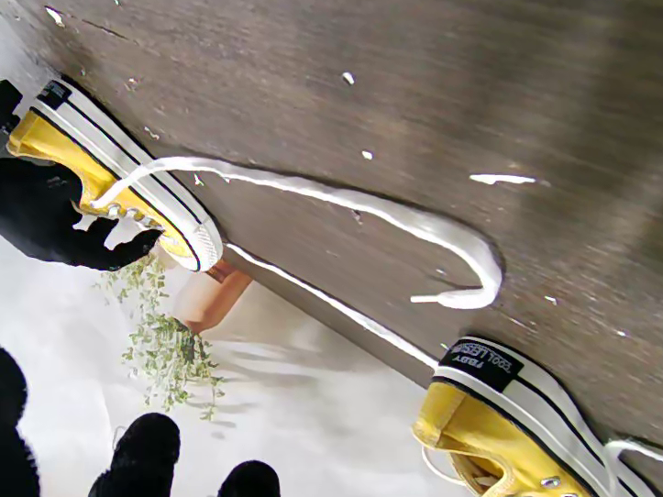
Q1. What's the z-distance of the surface at (524, 272) from the camera?
A) 2in
B) 8in
C) 15in
D) 4in
A1. B) 8in

Q2. What's the z-distance of the surface at (209, 23) from the camera?
A) 7in
B) 14in
C) 28in
A2. A) 7in

Q3. What's the z-distance of the surface at (377, 19) from the camera?
A) 3in
B) 5in
A3. B) 5in

Q4. What's the z-distance of the surface at (379, 277) from the camera?
A) 12in
B) 29in
C) 19in
A4. A) 12in

Q5. What's the z-distance of the surface at (251, 36) from the camera?
A) 7in
B) 4in
C) 24in
D) 13in
A5. A) 7in

Q6. What's the z-distance of the surface at (580, 165) from the camera (inches)? Round it.
A6. 5in.

